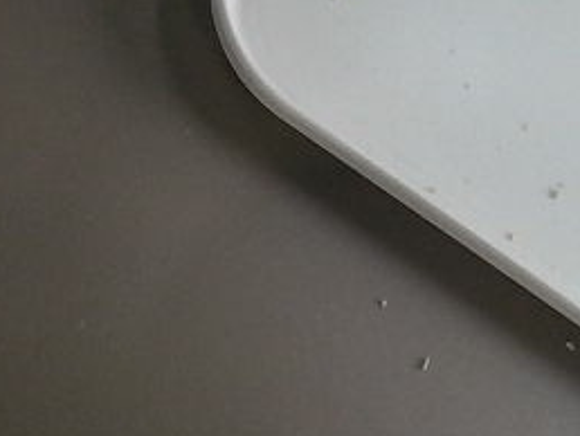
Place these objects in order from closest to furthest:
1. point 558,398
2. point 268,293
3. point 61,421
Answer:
point 61,421
point 268,293
point 558,398

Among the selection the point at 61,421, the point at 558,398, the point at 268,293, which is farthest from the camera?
the point at 558,398

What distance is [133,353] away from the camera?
0.779ft

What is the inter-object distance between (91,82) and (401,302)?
92mm

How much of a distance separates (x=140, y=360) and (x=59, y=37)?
0.077 metres

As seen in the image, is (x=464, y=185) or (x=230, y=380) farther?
(x=464, y=185)

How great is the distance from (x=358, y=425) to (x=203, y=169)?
0.239 feet

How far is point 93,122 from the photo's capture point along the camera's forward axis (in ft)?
0.811

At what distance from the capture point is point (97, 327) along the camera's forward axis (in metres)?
0.236

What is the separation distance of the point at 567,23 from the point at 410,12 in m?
0.053

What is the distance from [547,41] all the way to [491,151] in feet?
0.135

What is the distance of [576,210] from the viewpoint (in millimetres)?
292

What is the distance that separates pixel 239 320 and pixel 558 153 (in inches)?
4.24

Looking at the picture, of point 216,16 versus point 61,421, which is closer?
point 61,421

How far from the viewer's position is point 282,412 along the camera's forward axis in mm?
247

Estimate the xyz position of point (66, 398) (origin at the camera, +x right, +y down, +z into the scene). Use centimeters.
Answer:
(-4.9, 4.0, 23.0)

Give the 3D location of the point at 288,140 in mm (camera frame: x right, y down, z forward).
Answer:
(0, -19, 265)

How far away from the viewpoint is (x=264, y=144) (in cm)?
26.2

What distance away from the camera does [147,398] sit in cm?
23.6

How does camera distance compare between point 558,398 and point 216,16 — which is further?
point 558,398

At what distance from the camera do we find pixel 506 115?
0.952 ft

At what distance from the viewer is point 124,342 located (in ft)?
0.779

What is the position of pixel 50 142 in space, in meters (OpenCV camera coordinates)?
(-0.054, -0.017, 0.242)
